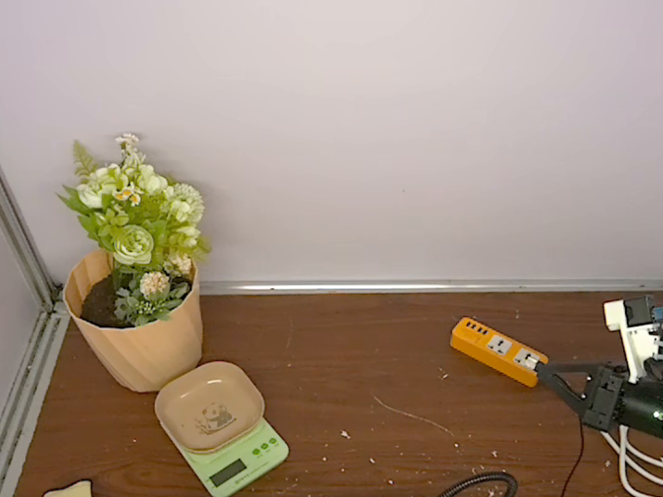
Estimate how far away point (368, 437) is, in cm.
103.6
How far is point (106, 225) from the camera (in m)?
0.90
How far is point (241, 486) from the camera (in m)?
0.97
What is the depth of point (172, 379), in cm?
102.9
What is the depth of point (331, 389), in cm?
109.7
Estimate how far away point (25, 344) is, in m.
1.23
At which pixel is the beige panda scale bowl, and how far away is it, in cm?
(210, 404), 102.9 cm
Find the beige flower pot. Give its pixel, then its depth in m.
(167, 353), 0.992 m
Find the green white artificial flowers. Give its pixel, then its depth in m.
(149, 226), 0.940 m
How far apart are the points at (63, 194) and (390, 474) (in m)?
0.62
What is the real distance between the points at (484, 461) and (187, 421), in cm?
45.0
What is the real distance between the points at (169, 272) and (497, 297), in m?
0.60
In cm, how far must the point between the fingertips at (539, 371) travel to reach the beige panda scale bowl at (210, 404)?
49.4
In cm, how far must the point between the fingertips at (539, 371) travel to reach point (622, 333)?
10.8
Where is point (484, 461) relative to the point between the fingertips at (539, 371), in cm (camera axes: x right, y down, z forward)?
-1.5, 14.2, 21.3
